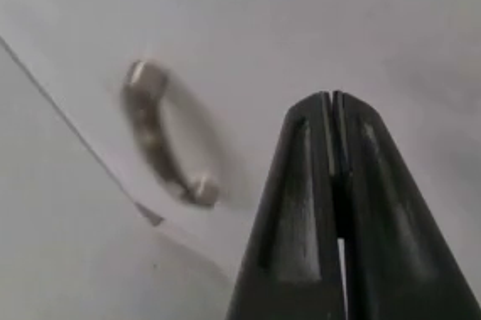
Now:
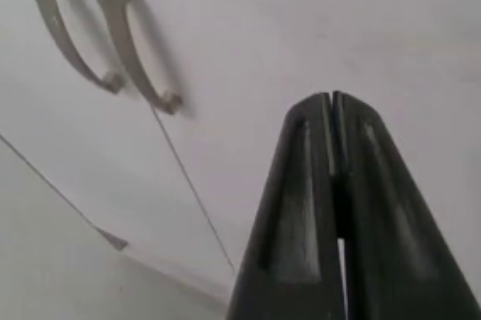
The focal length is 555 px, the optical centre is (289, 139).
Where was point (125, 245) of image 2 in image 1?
[161, 221]
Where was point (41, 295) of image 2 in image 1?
[71, 266]
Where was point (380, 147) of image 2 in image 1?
on the gripper
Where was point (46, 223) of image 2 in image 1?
[81, 192]
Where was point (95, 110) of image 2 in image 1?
hidden
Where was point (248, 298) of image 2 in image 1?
on the gripper
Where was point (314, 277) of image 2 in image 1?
on the gripper
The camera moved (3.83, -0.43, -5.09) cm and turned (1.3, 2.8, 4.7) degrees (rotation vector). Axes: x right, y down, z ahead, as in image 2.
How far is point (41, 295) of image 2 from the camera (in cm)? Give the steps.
In image 1: (71, 266)
Lens distortion: small
Without the rotation = (71, 266) rotated by (-1.3, -2.8, -4.7) degrees = (50, 301)
Shift in x = 50 - 41 = 9 px, too small to triangulate
Estimated depth: about 101.6 cm
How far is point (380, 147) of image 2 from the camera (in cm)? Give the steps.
In image 1: it moves with the camera, so can't triangulate
Estimated depth: about 10.6 cm
